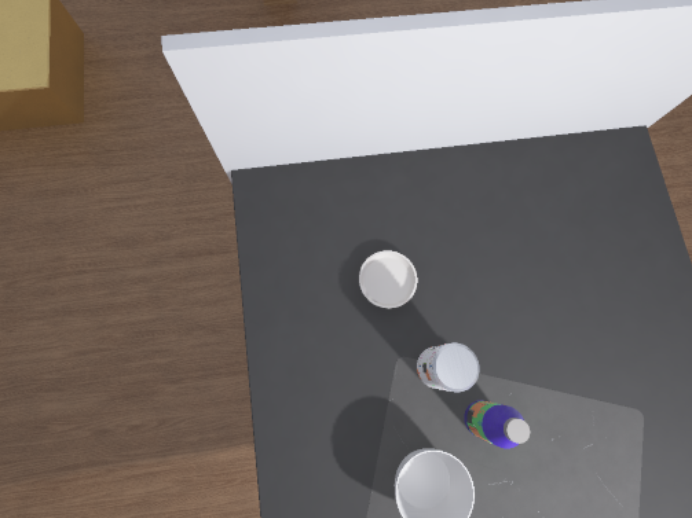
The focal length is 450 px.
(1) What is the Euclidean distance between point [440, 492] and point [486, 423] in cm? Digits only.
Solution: 15.5
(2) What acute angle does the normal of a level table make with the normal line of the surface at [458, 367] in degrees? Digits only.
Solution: 0
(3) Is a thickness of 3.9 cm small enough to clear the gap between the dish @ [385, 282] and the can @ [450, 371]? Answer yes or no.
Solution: yes
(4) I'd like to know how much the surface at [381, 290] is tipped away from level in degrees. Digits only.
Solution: 0
